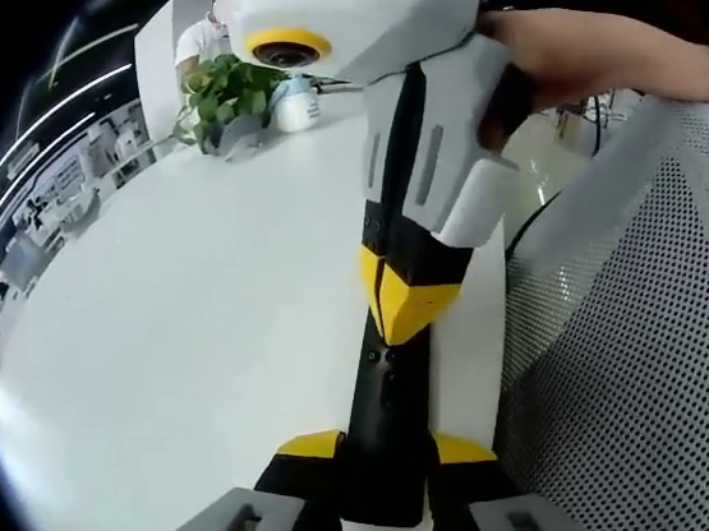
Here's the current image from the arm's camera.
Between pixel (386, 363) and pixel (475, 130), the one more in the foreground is pixel (475, 130).
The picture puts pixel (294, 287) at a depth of 18.6 cm.
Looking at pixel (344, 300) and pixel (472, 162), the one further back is pixel (344, 300).
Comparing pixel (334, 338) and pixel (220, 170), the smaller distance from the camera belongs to pixel (334, 338).
